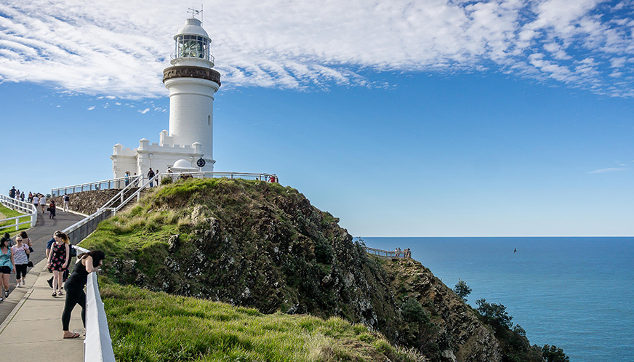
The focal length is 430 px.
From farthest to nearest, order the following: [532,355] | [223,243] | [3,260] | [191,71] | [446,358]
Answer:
[191,71]
[532,355]
[446,358]
[223,243]
[3,260]

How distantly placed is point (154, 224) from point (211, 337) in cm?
1529

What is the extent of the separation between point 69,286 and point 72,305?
370 mm

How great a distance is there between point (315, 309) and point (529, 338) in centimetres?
4514

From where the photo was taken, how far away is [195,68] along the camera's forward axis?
39.4m

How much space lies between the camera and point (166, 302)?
10.0 meters

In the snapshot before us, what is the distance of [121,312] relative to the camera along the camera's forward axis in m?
8.54

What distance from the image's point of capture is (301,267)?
2205 cm

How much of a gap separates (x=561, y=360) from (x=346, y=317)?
23200 millimetres

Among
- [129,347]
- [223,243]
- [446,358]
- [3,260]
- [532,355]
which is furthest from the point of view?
[532,355]

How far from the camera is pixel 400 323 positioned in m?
26.5

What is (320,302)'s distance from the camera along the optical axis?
68.8 ft

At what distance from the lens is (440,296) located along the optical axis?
108ft

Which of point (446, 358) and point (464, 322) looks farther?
point (464, 322)

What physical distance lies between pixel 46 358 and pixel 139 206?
1986 centimetres

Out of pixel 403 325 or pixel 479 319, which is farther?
pixel 479 319

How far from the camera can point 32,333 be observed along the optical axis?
25.0ft

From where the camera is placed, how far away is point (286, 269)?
71.2ft

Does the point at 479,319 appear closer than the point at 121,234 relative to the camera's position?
No

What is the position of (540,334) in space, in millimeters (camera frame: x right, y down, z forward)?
(30220, 20701, 55758)

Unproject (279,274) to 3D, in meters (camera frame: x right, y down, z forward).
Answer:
(-1.78, 4.54, 20.76)

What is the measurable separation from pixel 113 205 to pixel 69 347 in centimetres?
2468

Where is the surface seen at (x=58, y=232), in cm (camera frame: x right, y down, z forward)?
(-669, 137, 1153)
